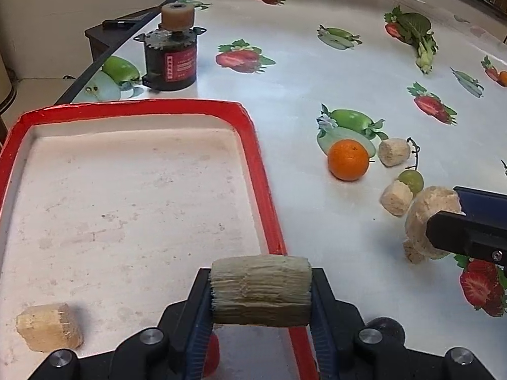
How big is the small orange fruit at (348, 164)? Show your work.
Actual size ~ 3.5 cm
Opposite edges: (348, 139), (348, 181)
Size in pixels = 181 - 139 = 42 px
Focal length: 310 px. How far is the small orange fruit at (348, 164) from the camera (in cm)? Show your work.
Distance = focal length * actual size / size in pixels = 310 * 3.5 / 42 = 25.8 cm
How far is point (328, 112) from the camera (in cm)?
32.5
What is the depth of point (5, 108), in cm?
133.8
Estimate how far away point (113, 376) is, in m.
0.06
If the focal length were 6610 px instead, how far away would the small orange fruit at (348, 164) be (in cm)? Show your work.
Distance = focal length * actual size / size in pixels = 6610 * 3.5 / 42 = 550.8 cm
